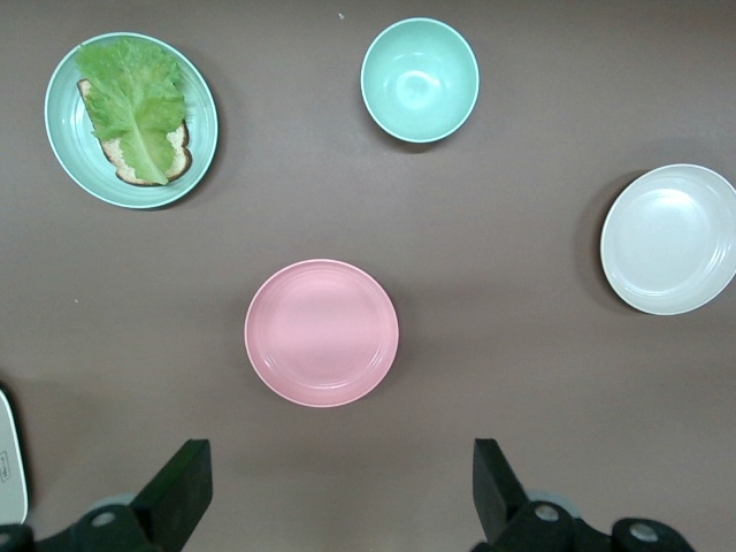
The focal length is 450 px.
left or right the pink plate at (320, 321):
Left.
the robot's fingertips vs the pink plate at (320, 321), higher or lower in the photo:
Lower.
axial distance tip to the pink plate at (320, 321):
427 millimetres.
